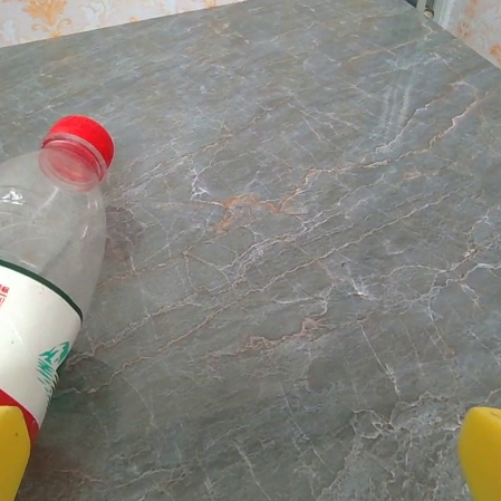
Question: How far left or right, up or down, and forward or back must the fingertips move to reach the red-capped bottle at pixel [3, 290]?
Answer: left: 73 millimeters; up: 7 millimeters; forward: 47 millimeters

